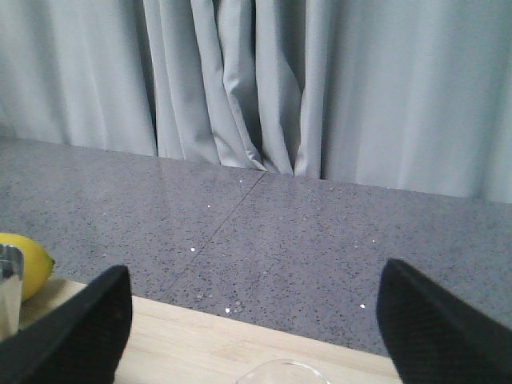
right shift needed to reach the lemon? No
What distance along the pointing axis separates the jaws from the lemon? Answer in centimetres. 18.0
